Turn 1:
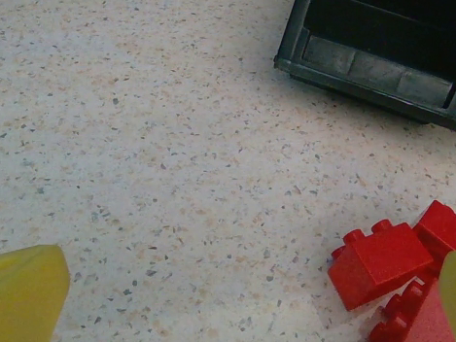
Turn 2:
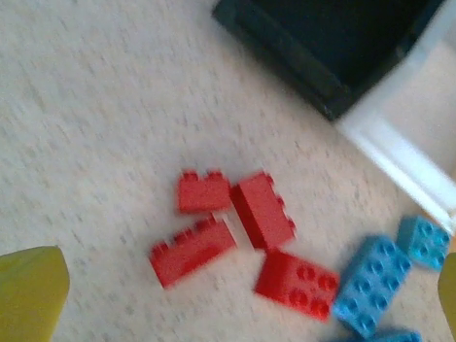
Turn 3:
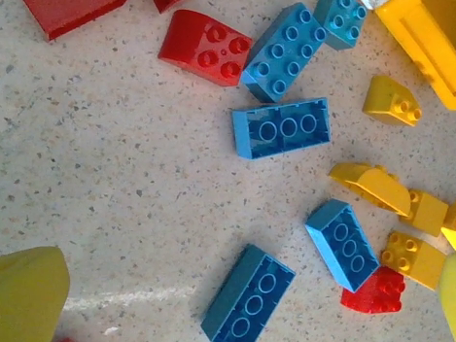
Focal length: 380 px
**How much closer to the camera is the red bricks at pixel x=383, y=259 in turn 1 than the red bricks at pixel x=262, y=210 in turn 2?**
82 millimeters.

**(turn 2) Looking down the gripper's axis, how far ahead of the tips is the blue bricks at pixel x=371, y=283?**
114 millimeters.

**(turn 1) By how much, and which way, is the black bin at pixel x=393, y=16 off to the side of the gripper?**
Right 128 millimeters.

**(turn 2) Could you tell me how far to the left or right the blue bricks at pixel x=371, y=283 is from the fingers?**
Right 81 millimeters.

